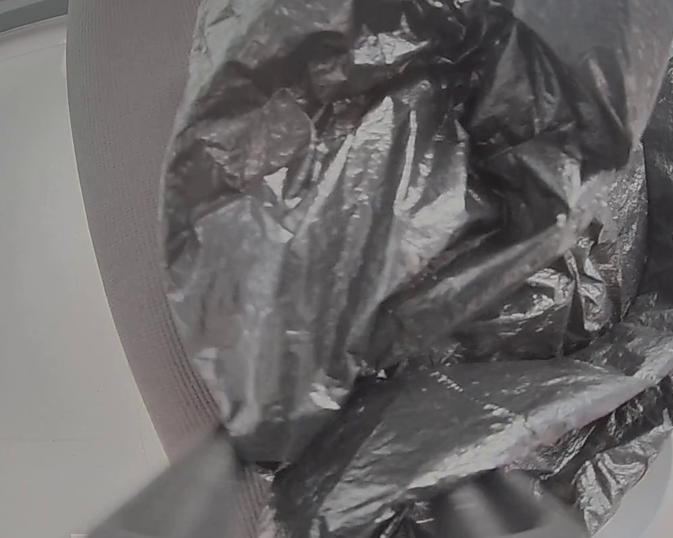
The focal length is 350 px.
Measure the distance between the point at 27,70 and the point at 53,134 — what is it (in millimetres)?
217

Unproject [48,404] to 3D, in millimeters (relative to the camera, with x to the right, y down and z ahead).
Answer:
(-445, 224, 429)

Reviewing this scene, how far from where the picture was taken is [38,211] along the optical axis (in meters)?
0.478

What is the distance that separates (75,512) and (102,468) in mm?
99

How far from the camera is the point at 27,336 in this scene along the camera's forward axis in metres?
0.440

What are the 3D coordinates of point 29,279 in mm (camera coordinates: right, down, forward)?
(-506, 29, 456)

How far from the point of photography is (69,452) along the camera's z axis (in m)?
0.423

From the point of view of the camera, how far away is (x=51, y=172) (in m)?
0.493

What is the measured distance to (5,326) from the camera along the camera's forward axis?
1.416ft

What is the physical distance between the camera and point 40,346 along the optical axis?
44.3 centimetres

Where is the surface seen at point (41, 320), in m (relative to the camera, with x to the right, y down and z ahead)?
(-0.470, 0.095, 0.450)

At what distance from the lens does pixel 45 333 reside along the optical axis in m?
0.448

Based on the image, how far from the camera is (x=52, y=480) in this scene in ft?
1.327

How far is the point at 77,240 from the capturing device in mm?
486
